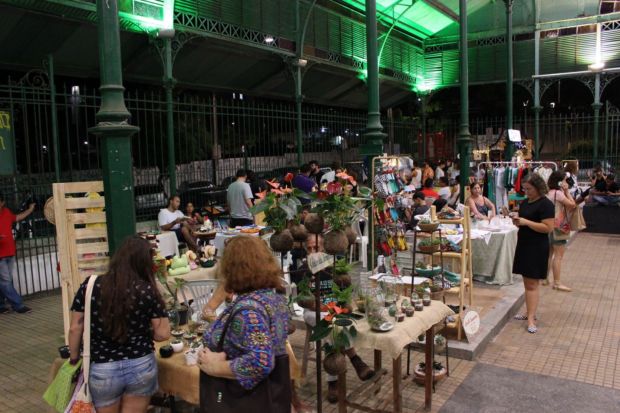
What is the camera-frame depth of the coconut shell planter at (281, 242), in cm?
369.7
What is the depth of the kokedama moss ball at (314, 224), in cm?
368.0
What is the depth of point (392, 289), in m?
4.13
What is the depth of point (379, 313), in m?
3.73
